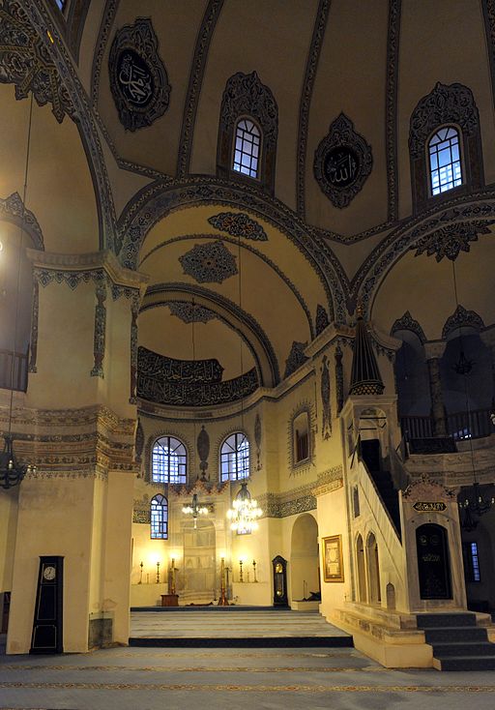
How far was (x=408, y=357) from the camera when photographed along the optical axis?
18.3 meters

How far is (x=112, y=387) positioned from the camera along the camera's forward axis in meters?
12.1

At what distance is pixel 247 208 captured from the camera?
576 inches

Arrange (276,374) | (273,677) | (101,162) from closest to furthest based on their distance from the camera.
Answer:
(273,677)
(101,162)
(276,374)

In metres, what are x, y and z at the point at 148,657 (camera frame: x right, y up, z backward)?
(-1.46, -4.46, -9.58)

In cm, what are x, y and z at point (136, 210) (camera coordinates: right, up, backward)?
(-225, 294, -1318)

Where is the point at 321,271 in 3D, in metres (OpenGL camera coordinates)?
(1.73, 1.96, -15.22)

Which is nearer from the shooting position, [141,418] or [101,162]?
[101,162]

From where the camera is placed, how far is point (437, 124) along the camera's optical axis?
14.7 meters

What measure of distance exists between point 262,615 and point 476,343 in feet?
29.6

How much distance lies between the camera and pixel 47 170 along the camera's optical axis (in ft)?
38.8

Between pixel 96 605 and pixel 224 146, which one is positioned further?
pixel 224 146

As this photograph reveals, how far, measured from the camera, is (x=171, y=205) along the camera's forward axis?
45.0ft

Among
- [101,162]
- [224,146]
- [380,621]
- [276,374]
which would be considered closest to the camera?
[380,621]

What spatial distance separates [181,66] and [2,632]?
12.0m

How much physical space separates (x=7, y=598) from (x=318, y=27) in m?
13.6

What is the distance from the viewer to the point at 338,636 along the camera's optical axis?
35.5 ft

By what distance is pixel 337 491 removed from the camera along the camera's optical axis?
1425cm

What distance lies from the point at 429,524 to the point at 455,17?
10.4m

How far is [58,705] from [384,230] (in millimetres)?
12136

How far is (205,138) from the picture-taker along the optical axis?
1422 centimetres

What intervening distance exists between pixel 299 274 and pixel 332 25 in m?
5.51
